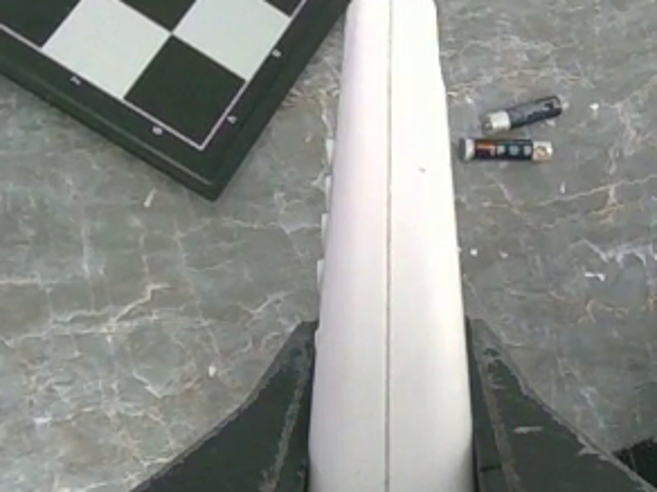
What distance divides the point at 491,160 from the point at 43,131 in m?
0.188

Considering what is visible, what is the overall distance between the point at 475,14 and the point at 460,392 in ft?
1.205

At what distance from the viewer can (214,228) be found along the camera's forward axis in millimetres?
392

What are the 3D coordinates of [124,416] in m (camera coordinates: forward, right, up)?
(0.363, -0.073, -0.062)

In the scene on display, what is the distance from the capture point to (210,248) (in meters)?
0.388

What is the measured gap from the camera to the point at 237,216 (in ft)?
1.295

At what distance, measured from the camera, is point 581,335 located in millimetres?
414

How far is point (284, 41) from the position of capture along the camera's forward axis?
401mm

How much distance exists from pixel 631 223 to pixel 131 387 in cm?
23.1

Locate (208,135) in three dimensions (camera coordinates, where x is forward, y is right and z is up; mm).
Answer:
(380, -45, 43)

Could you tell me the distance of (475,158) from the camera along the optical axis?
425 mm

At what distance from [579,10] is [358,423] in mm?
404

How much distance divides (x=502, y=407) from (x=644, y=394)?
33.1 centimetres

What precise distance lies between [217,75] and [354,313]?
287mm

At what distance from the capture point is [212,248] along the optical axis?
389 millimetres

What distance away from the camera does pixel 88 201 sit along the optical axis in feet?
1.257

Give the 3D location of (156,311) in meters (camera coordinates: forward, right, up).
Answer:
(0.377, -0.064, -0.025)

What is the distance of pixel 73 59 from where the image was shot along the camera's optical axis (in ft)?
1.237
